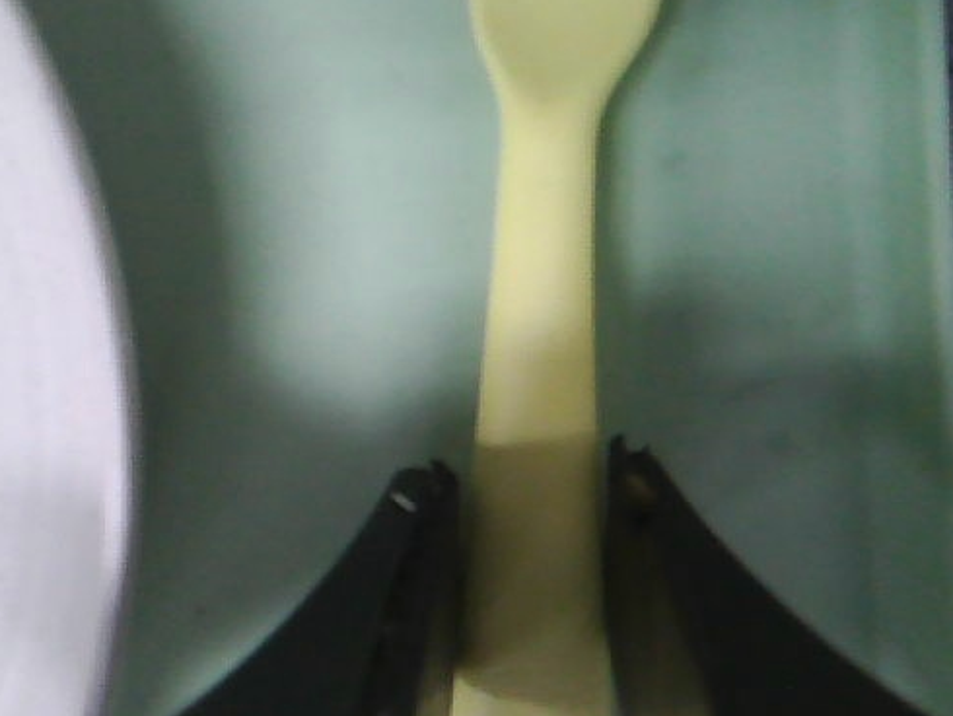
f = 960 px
### Which way is the plate @ (x=8, y=339), left or right of the gripper jaws? Reply in plain English.
Relative to my fingers, the plate @ (x=8, y=339) is on my left.

